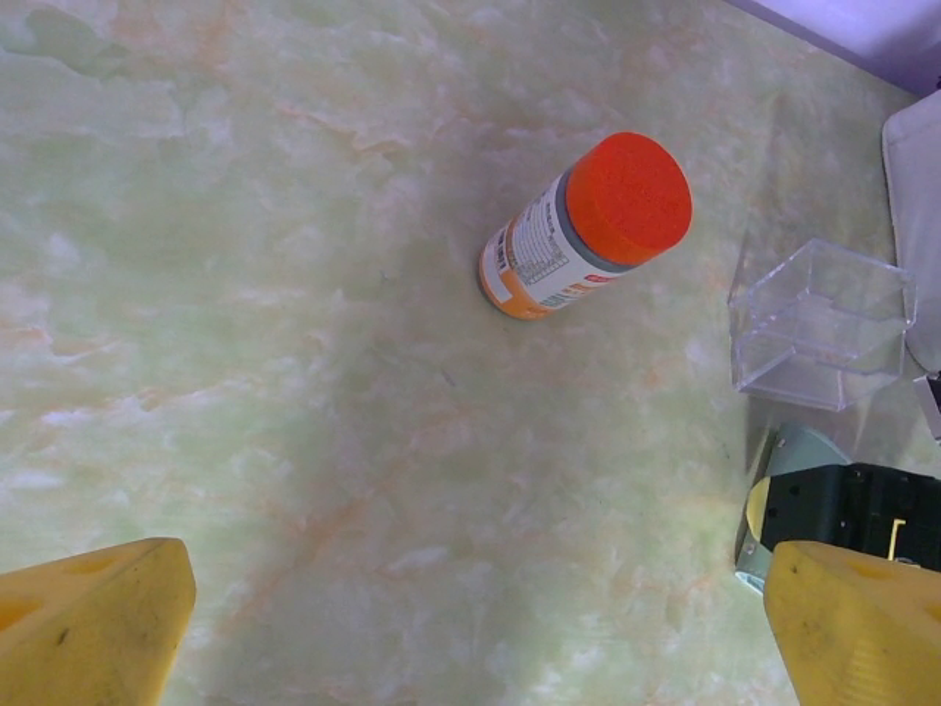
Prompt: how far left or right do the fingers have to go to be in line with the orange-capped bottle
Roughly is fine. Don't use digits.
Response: five centimetres to the right

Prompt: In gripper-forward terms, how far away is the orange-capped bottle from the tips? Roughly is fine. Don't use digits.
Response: sixteen centimetres

